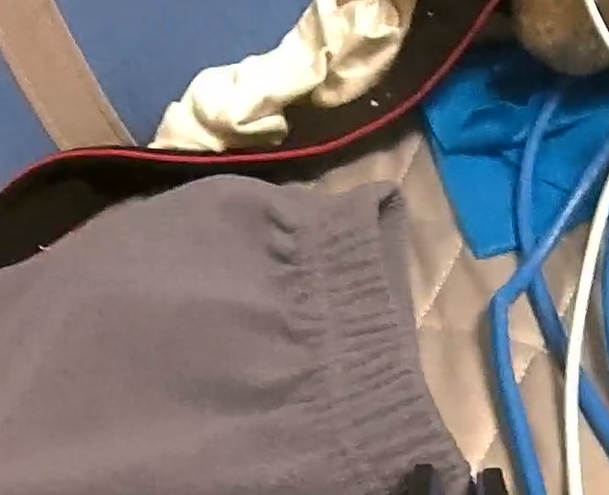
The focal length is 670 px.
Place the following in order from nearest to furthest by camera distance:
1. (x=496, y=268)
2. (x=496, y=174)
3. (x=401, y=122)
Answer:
(x=496, y=268) → (x=496, y=174) → (x=401, y=122)

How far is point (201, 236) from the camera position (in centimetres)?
26.3

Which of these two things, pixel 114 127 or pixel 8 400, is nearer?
pixel 8 400

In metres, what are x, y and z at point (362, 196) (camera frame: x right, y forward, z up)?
(0.021, 0.243, 0.019)

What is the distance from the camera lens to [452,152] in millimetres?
264

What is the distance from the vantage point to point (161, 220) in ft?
0.911

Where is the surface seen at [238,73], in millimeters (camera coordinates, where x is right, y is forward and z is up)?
(-35, 326, 86)

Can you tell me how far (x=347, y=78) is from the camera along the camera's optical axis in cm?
30.5

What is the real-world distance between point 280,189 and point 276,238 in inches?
1.08

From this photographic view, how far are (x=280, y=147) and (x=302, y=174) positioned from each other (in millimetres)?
16

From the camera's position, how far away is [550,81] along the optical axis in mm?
251

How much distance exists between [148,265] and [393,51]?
0.145 meters

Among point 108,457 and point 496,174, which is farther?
point 496,174

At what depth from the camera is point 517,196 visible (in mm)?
231

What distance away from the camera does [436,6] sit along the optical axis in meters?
0.266

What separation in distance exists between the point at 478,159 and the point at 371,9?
10.2 centimetres

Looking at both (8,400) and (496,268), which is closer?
(496,268)

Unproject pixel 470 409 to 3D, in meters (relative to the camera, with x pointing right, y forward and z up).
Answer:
(0.048, 0.187, -0.048)

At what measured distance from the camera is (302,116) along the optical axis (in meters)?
0.310

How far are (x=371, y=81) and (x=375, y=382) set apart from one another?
0.162 metres

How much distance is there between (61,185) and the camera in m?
0.350

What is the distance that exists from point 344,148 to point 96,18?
15.9 cm

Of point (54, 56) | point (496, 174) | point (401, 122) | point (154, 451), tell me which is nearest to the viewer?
point (154, 451)
